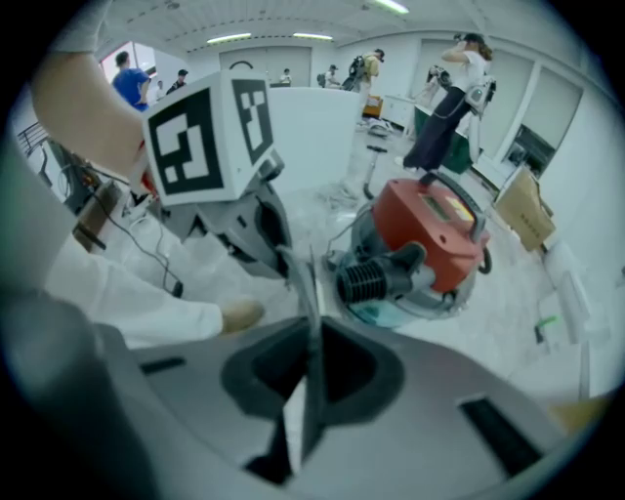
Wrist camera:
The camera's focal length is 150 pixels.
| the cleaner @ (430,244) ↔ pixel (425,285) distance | 2.5 inches |
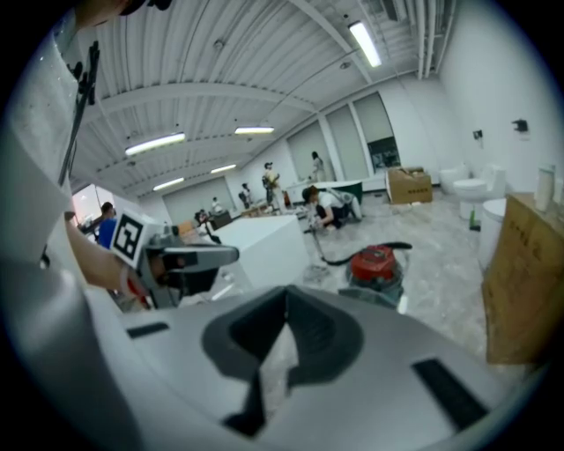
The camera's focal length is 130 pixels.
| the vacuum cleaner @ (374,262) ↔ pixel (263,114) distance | 160.7 inches |
